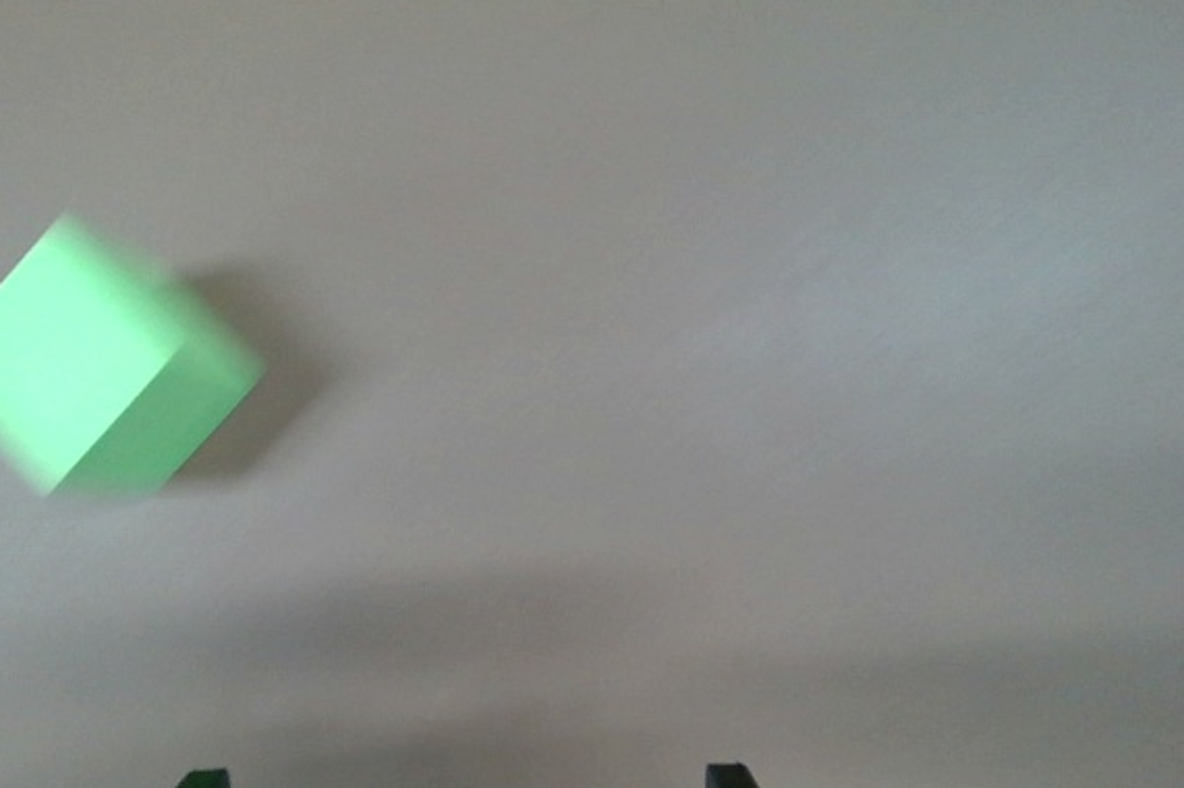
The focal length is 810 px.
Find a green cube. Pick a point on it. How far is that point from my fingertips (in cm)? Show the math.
Where the fingertips would meet: at (472, 776), depth ≈ 16.4 cm
Green cube: at (94, 368), depth ≈ 24.8 cm
Forward = object depth − fingertip depth = 24.8 − 16.4 = 8.4 cm
Right of the fingertips ≈ -12.3 cm
Down from the fingertips ≈ -9.6 cm
Total distance = √(forward² + right² + down²) = √(8.4² + (-12.3)² + (-9.6)²) = 17.7 cm
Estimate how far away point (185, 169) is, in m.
0.305
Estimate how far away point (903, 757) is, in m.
0.270
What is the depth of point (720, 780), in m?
0.140
